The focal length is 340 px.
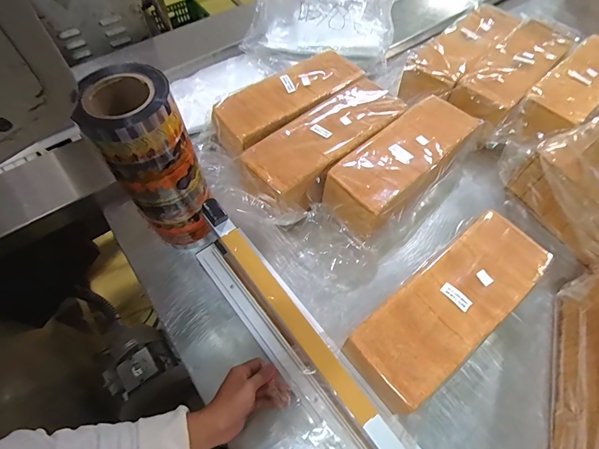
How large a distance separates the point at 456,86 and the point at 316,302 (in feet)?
1.859

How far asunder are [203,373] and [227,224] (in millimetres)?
272

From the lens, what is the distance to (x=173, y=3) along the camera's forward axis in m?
2.148

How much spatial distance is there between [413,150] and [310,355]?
42.9cm

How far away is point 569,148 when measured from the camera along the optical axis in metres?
0.644

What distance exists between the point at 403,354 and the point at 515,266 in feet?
0.772

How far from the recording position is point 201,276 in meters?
0.648

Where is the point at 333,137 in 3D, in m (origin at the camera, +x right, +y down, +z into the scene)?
(0.068, -0.172, 0.676)

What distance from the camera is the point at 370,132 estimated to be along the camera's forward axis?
0.681 meters

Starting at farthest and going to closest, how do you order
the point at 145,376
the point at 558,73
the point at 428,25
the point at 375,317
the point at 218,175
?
the point at 428,25, the point at 145,376, the point at 558,73, the point at 218,175, the point at 375,317

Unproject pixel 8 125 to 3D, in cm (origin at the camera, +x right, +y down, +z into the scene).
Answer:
(-24.7, -8.4, 29.1)

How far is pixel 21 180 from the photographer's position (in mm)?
732

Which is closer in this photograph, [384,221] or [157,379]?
[384,221]

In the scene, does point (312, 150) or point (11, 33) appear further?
point (312, 150)

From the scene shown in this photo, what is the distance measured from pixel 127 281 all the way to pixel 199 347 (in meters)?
1.091

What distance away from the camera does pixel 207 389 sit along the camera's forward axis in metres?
0.590

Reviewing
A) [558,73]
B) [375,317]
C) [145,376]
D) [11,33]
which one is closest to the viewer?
[11,33]

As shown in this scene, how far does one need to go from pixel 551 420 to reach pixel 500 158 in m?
0.509

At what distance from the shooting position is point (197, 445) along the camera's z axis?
435 millimetres

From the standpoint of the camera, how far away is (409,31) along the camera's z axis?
984 mm

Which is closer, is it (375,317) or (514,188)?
(375,317)

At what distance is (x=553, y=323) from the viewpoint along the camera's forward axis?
62.0 centimetres

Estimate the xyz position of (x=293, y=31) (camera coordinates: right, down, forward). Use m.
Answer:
(-0.015, -0.514, 0.911)
